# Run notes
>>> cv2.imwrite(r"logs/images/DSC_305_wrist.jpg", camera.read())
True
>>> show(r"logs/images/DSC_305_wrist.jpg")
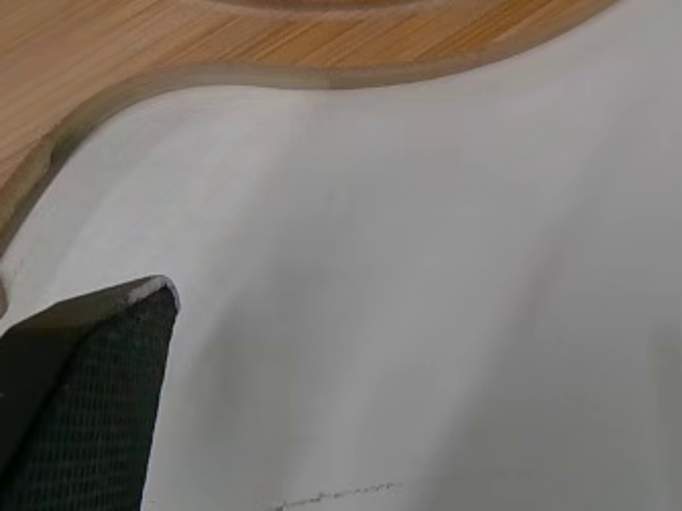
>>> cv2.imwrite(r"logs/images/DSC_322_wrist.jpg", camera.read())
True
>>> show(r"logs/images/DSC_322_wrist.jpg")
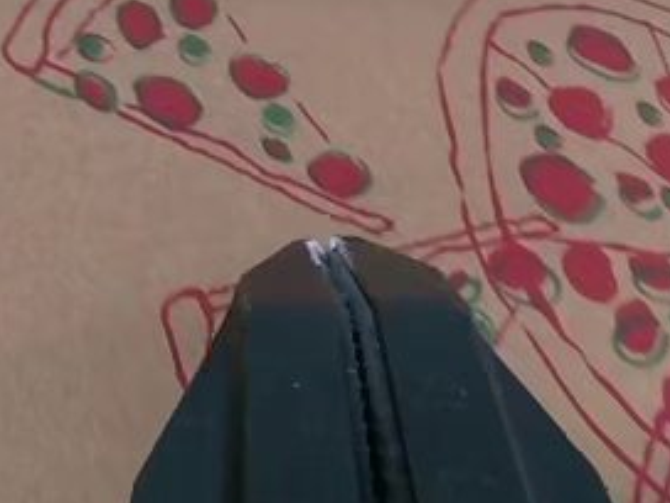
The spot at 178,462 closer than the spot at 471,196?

Yes

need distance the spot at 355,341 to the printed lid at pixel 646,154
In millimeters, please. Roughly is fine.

About 77 millimeters

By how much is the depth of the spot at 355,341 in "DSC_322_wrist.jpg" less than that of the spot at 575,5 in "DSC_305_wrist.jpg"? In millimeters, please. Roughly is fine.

67 millimeters

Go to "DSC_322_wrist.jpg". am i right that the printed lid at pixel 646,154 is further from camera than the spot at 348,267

Yes

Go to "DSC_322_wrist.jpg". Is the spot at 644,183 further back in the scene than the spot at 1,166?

Yes

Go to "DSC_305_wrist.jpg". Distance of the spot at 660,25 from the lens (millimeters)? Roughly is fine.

About 155 millimeters

